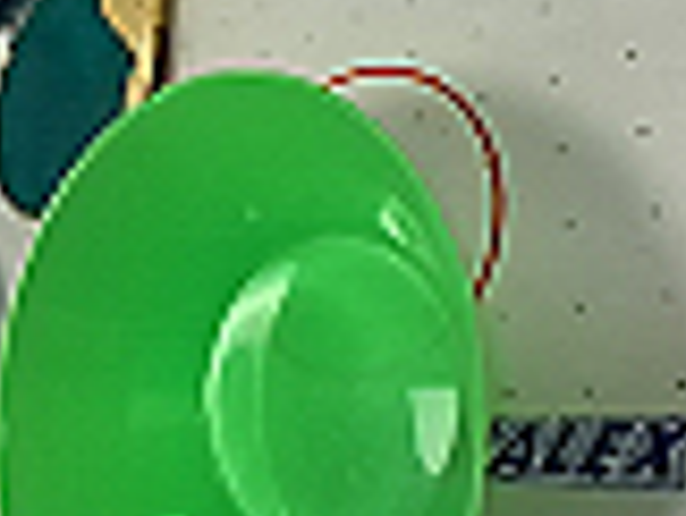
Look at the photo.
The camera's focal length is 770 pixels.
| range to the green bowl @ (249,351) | 315 mm |
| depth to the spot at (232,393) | 318 mm |
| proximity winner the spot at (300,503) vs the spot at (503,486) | The spot at (503,486) |
